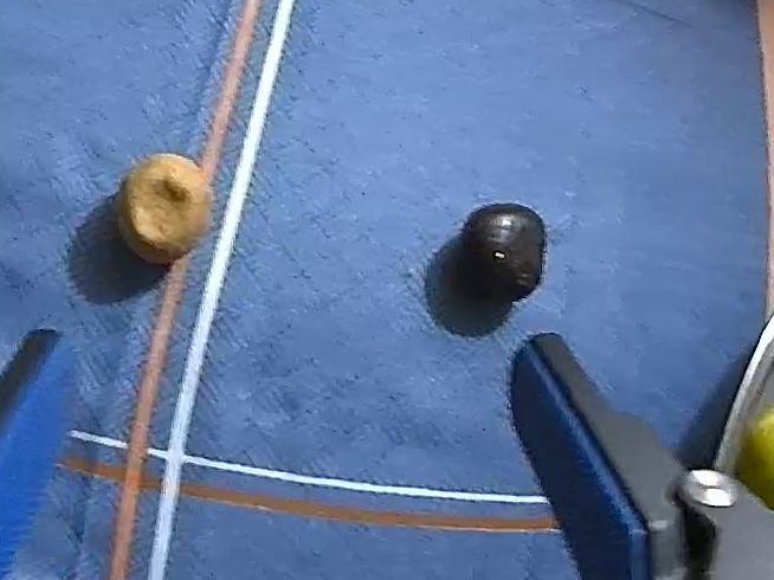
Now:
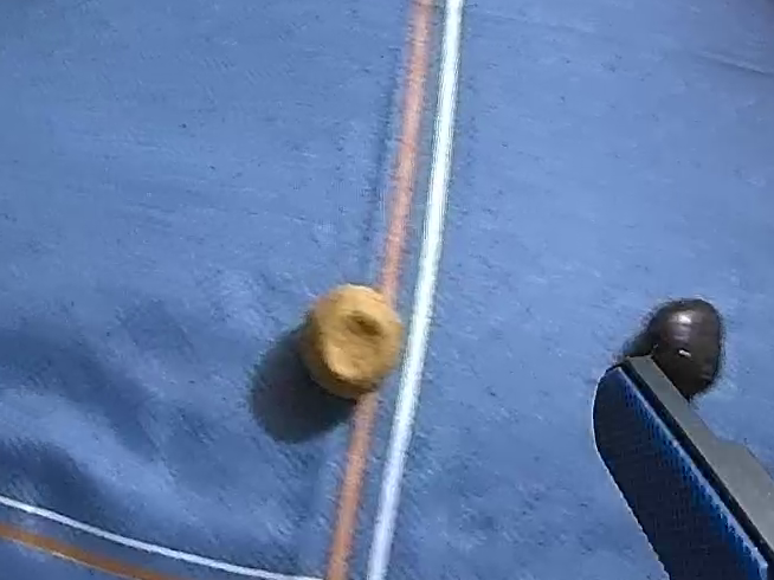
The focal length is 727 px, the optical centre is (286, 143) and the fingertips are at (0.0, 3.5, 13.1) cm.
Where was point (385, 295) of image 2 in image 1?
[203, 168]
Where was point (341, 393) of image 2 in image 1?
[148, 257]
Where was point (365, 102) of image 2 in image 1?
out of view
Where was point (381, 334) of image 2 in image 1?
[188, 201]
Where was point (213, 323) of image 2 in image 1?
[38, 183]
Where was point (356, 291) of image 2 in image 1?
[171, 159]
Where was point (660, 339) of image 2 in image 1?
[478, 238]
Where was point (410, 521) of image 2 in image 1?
[212, 393]
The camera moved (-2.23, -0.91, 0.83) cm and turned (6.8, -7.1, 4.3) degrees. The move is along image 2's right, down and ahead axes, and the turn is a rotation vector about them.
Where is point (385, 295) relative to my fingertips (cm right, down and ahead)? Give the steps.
In image 1: (203, 168)
Lens distortion: small
With the camera's turn undone = (203, 168) rotated by (-6.8, 7.1, -4.3) degrees = (298, 258)
Shift in x = 298 - 385 = -87 px
Pixels from centre = 298 - 286 = 12 px
Depth = (focal length * move right - pixels from centre * move ahead) / shift = (727 * (-2.23) - 12 * 0.83) / (-87) = (-1621.21 - 9.96) / (-87) = -1631.17 / (-87) = 18.7 cm
Right of the camera = (x - centre x) * depth / focal length = (385 - 286) * 18.7 / 727 = 2.5 cm
Down from the camera = (y - centre y) * depth / focal length = (295 - 143) * 18.7 / 727 = 3.9 cm
Offset = (right, down, depth) - fingertips = (2.5, 3.9, 18.7) - (0.0, 3.5, 13.1) = (2.5, 0.4, 5.6) cm
Between the fingers? no
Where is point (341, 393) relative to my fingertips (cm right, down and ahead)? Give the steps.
In image 1: (148, 257)
Lens distortion: small
With the camera's turn undone = (148, 257) rotated by (-6.8, 7.1, -4.3) degrees = (249, 352)
Shift in x = 249 - 341 = -92 px
Pixels from centre = 249 - 286 = -37 px
Depth = (focal length * move right - pixels from centre * move ahead) / shift = (727 * (-2.23) - (-37) * 0.83) / (-92) = (-1621.21 - (-30.71)) / (-92) = -1590.5 / (-92) = 17.3 cm
Right of the camera ≈ 1.4 cm
Down from the camera ≈ 6.2 cm
Offset = (right, down, depth) - fingertips = (1.4, 6.2, 17.3) - (0.0, 3.5, 13.1) = (1.4, 2.7, 4.2) cm
Between the fingers? no
